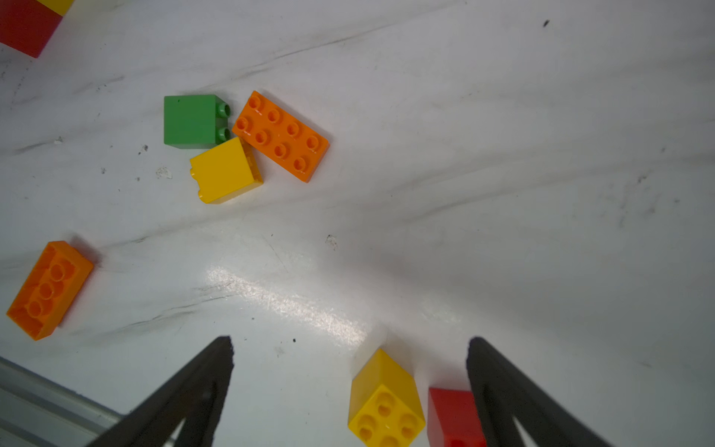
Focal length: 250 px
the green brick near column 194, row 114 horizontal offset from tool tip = left: 109 mm
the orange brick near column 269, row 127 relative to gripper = left: 58 mm, up: 60 mm, forward: 121 mm
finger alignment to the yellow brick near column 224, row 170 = left: 87 mm, up: 36 mm
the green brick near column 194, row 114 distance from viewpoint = 174 mm
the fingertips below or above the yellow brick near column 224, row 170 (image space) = below
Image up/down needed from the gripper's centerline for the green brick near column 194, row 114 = up
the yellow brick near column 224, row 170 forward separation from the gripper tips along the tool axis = 104 mm
